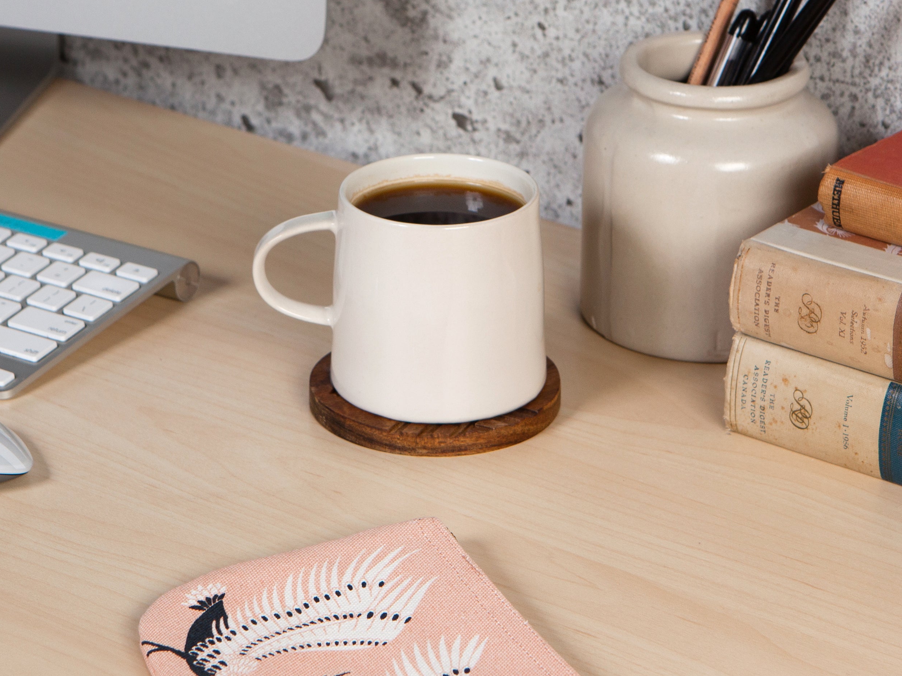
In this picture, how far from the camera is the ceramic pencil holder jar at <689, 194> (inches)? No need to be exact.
32 in
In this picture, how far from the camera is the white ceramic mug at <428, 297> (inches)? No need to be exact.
30 in
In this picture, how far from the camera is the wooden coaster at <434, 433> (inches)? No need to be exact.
31 in
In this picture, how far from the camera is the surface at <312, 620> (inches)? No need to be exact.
27 in
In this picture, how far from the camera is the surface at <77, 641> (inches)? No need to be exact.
27 in
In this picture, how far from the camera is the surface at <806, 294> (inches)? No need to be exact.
29 in
